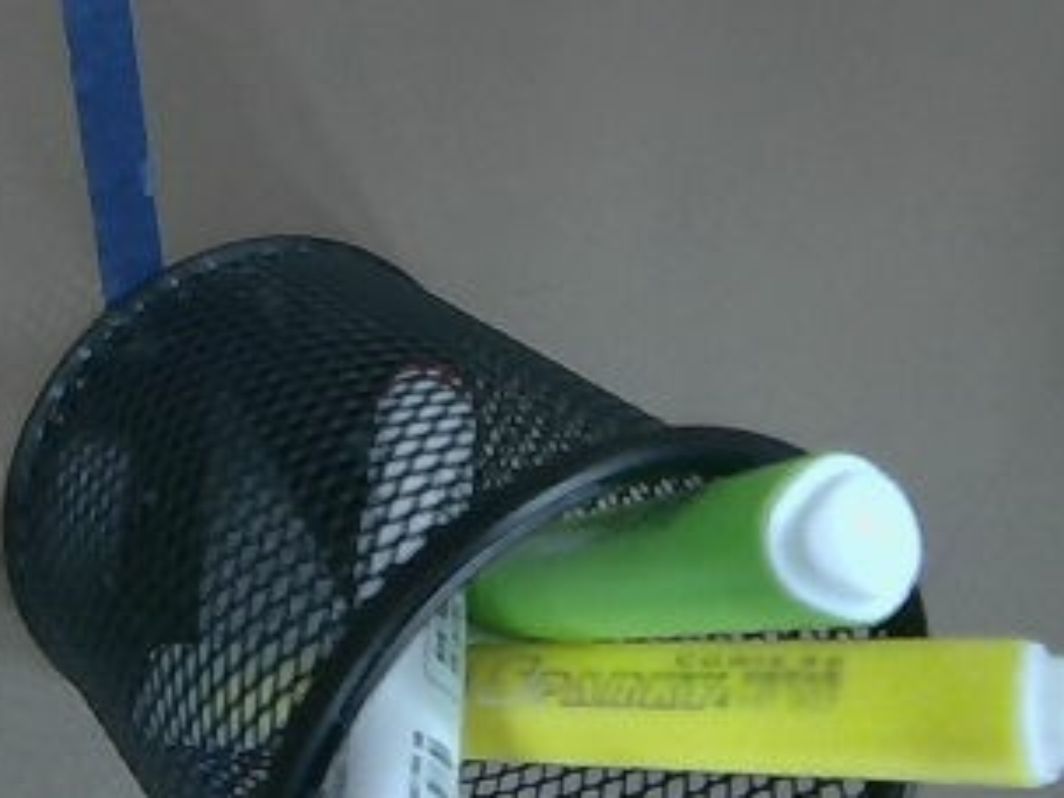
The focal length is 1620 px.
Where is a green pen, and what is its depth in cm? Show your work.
Location: (789, 547)
Endpoints: (689, 492), (700, 631)
Size in the image = √((700 − 689)² + (631 − 492)²) = 139 px
Physical size ≈ 1.4 cm
Depth = focal length × physical size / size in the image = 1620 × 1.4 / 139 = 16.3 cm
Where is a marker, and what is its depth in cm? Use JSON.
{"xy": [915, 712], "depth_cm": 17.6}
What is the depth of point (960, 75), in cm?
30.6
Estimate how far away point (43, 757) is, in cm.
25.4
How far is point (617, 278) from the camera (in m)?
0.282
